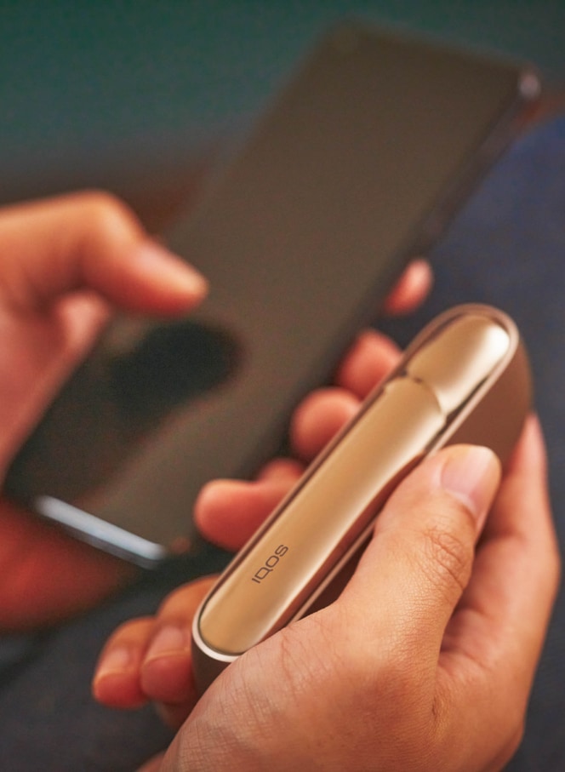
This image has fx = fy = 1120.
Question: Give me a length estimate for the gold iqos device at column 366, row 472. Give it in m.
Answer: 0.097 meters

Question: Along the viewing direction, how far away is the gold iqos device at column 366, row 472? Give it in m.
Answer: 0.226 meters

